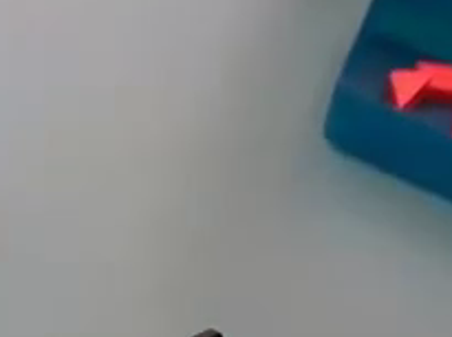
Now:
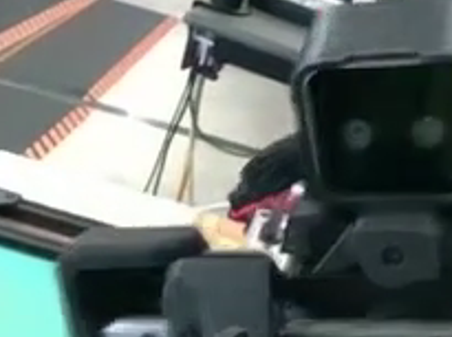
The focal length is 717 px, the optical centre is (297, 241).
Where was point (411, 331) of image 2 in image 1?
out of view
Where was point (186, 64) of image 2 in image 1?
out of view
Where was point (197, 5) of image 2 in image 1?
out of view
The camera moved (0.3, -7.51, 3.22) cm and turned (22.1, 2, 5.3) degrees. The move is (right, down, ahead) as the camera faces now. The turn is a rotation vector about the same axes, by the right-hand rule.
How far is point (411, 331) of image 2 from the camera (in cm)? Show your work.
In image 1: out of view, so can't triangulate
Depth ≈ 18.1 cm
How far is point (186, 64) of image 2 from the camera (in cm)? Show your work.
In image 1: out of view, so can't triangulate
Depth ≈ 112.5 cm
